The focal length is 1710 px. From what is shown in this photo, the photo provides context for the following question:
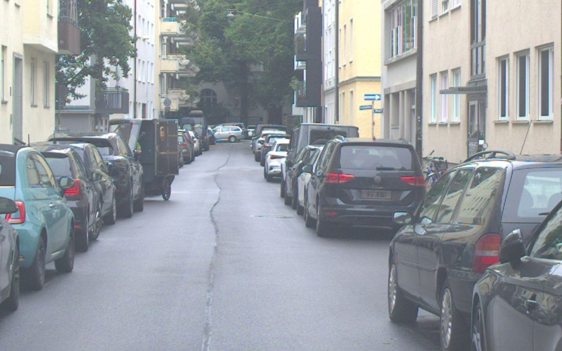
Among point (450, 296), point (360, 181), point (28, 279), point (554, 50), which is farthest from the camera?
point (554, 50)

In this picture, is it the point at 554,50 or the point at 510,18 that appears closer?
the point at 554,50

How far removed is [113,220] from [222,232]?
2.62 metres

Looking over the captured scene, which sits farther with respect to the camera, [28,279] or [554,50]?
[554,50]

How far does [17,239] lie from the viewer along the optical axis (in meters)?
14.2

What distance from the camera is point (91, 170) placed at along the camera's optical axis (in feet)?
76.2

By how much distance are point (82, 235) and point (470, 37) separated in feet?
77.1

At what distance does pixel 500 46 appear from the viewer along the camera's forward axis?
36403 millimetres

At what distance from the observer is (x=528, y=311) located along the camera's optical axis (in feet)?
26.2

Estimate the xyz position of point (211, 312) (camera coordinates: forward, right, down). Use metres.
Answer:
(15.51, -0.63, 1.23)

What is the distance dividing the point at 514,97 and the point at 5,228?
22657 mm

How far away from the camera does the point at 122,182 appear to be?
29.2 metres

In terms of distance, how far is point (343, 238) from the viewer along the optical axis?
90.2 ft

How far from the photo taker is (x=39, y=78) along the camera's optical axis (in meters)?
51.1

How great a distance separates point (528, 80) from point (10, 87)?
16801mm

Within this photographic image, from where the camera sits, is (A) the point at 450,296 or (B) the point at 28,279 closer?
(A) the point at 450,296

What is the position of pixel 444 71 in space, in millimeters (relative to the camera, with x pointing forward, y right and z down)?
(47158, 4489, -2826)

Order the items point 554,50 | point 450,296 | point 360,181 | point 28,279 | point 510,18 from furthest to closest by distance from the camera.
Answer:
point 510,18 > point 554,50 > point 360,181 > point 28,279 > point 450,296

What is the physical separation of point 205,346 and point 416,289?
2101mm

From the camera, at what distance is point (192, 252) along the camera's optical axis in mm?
23089

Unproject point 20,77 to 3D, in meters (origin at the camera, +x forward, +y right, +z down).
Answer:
(47.25, -7.23, -2.71)

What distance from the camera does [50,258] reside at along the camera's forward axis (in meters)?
17.3

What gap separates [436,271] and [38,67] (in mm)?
39035
